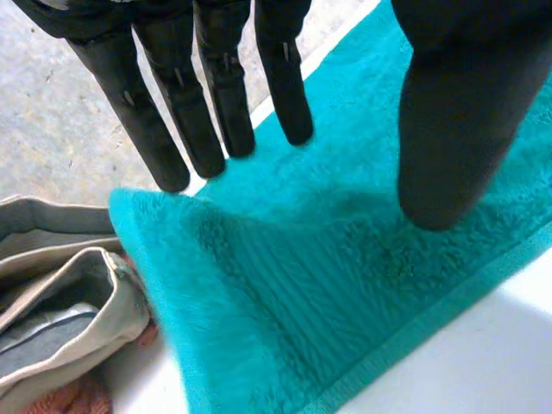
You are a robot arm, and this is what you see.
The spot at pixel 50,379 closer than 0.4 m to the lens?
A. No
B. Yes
B.

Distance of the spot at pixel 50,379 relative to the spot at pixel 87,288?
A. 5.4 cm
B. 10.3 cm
A.

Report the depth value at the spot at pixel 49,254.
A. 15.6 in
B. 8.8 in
B.

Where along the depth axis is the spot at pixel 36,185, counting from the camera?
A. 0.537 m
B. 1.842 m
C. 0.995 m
A.

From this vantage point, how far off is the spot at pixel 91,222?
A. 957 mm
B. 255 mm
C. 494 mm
B.

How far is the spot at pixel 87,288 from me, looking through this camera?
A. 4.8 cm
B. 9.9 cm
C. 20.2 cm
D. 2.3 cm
C.

